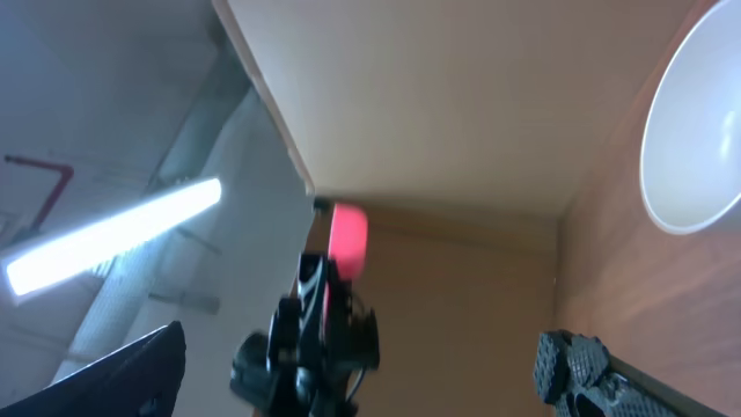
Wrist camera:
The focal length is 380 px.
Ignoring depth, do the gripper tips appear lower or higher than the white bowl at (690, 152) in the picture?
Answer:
lower
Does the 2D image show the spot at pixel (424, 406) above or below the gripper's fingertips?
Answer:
below
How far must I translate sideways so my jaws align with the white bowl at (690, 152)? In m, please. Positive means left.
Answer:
-0.285
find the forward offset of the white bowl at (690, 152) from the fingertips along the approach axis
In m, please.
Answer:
0.250
